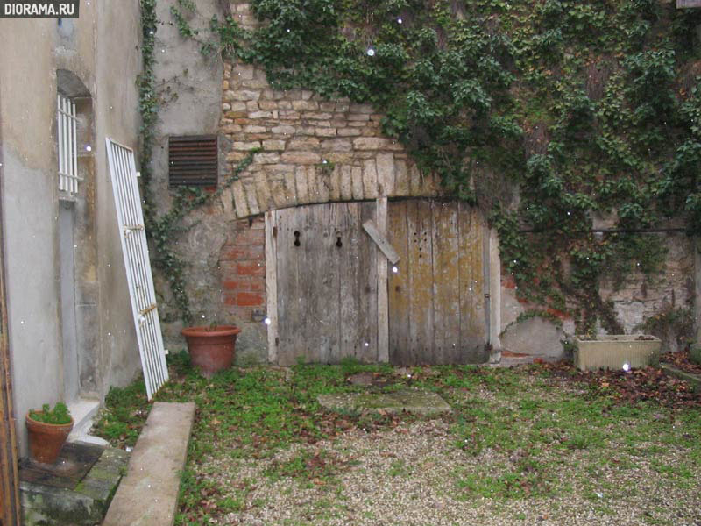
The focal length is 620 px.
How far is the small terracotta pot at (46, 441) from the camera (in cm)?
330.5
